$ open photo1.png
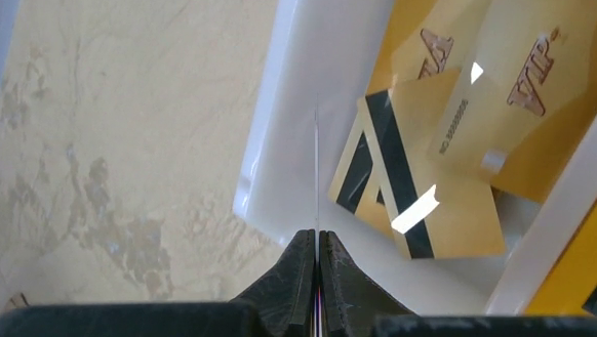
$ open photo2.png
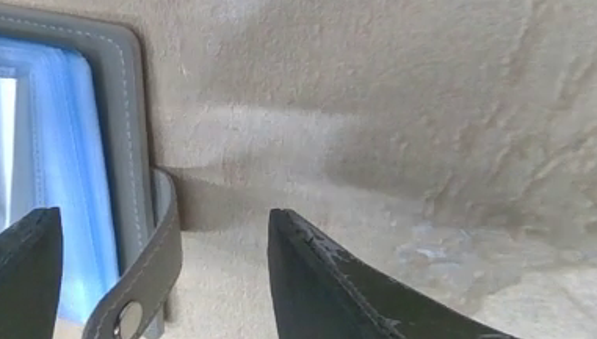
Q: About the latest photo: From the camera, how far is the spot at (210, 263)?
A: about 7.7 inches
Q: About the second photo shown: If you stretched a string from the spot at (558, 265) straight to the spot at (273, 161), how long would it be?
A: about 2.5 inches
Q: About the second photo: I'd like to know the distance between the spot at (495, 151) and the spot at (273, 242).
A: about 1.9 inches
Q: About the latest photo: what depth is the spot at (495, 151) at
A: about 5.7 inches
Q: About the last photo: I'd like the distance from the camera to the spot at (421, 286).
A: about 6.8 inches
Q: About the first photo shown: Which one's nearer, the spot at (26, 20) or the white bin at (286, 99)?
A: the white bin at (286, 99)
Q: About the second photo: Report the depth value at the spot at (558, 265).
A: about 6.1 inches
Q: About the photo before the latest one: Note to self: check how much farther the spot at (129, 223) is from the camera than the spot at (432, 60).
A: about 8.7 inches
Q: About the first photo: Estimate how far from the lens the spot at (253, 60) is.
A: about 11.0 inches
